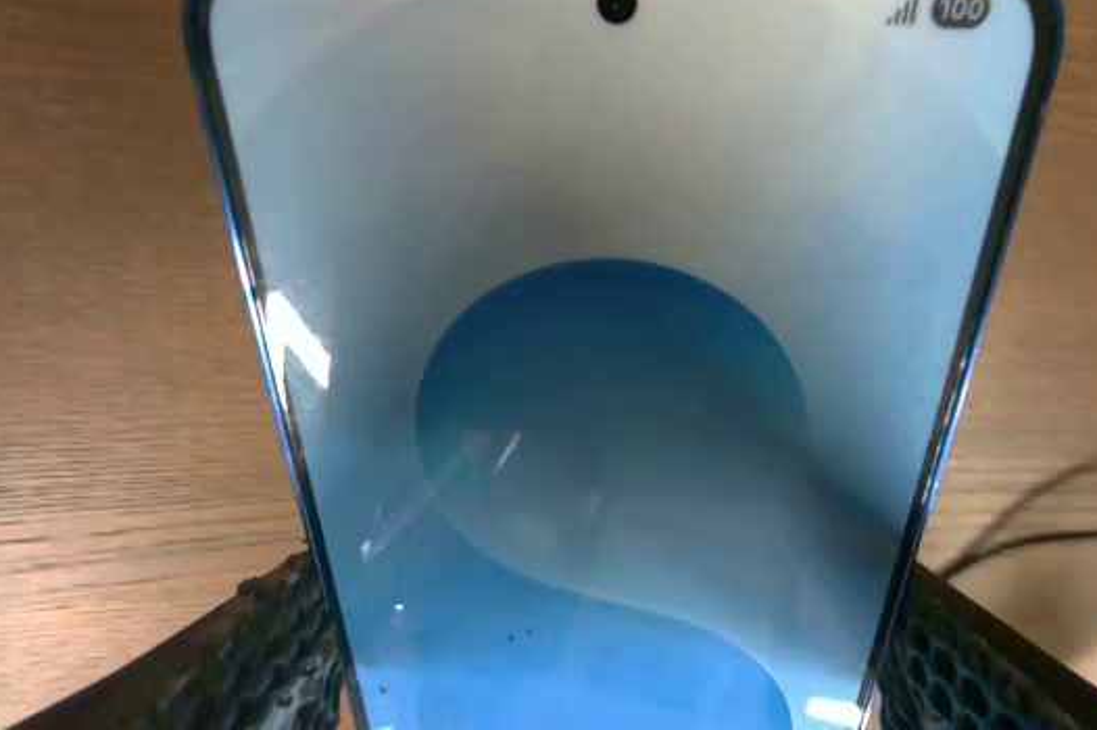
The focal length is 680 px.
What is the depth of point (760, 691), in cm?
9.2
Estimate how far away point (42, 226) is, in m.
0.198
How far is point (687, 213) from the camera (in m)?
0.063
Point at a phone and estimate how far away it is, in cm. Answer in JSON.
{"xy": [620, 205], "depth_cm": 6.3}
